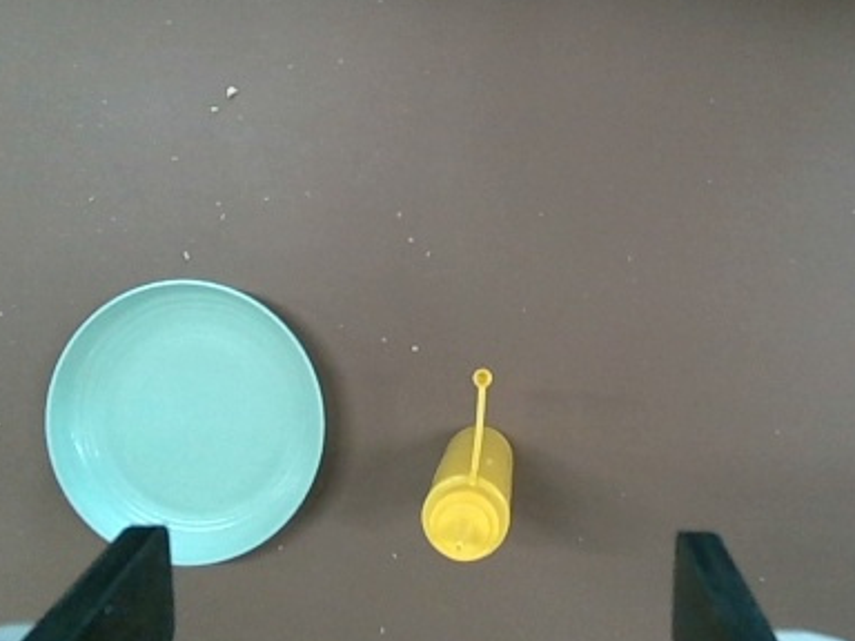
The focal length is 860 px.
Q: In 3D, how far are the fingertips from the yellow bottle seen at (470, 499)?
[A] 63.5 centimetres
[B] 30.9 centimetres
A: [B]
